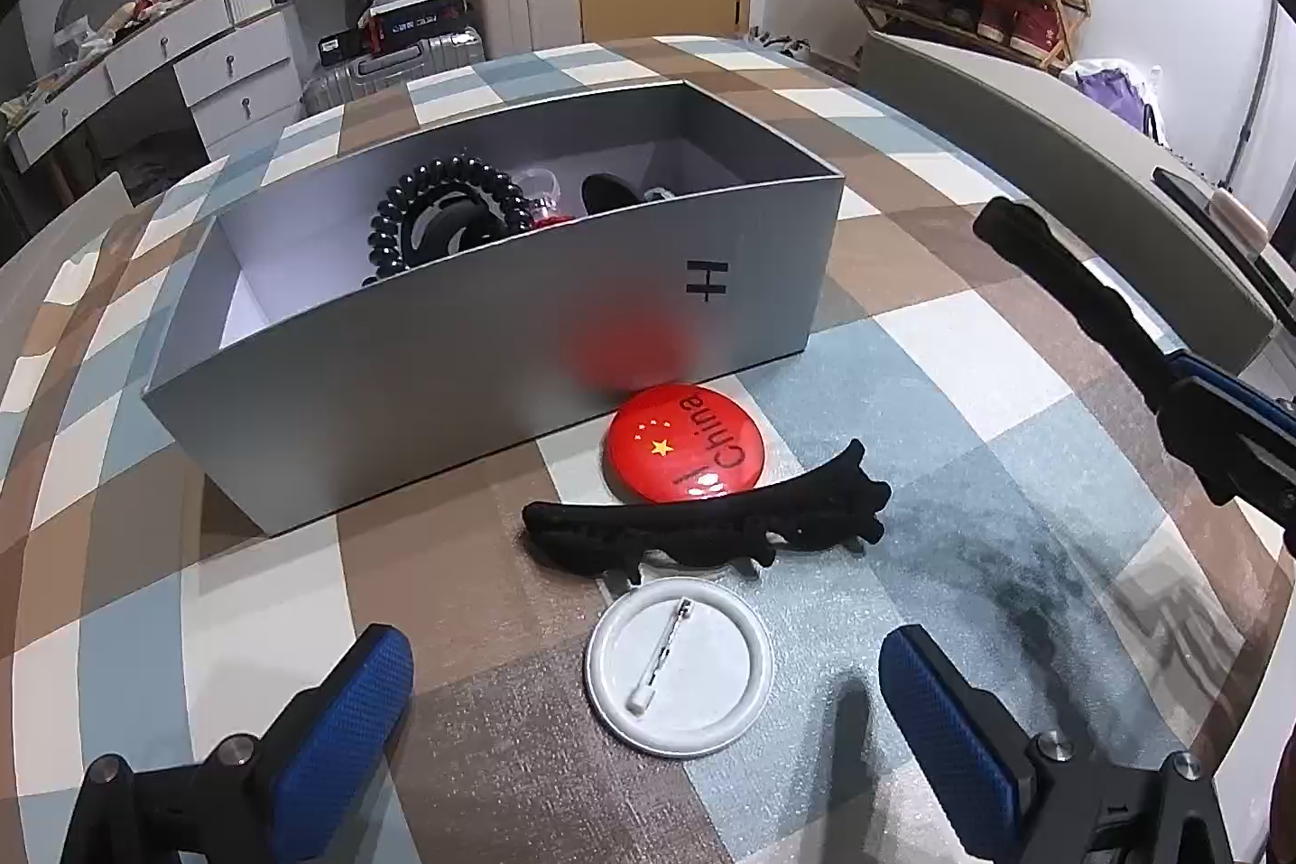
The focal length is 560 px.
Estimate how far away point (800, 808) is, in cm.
10.0
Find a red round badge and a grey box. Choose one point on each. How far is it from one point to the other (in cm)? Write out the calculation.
Red round badge: at (677, 442), depth ≈ 14.5 cm
Grey box: at (310, 394), depth ≈ 10.9 cm
Difference across the image ≈ 8.5 cm
Depth difference = 14.5 - 10.9 = 3.6 cm
Distance = sqrt(difference across the image^2 + depth difference^2) = sqrt(8.5^2 + 3.6^2) = 9.2 cm
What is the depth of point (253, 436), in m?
0.109
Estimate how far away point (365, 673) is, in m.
0.090
